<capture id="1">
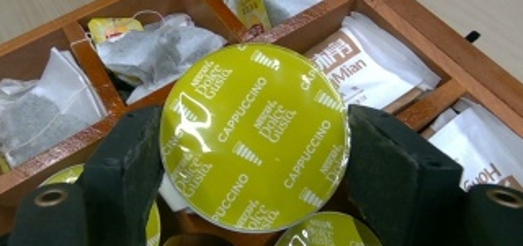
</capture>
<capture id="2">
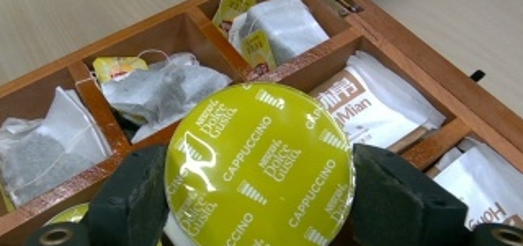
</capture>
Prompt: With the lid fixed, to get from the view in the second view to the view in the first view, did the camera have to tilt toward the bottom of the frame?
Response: Yes

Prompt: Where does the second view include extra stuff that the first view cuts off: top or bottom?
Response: Top

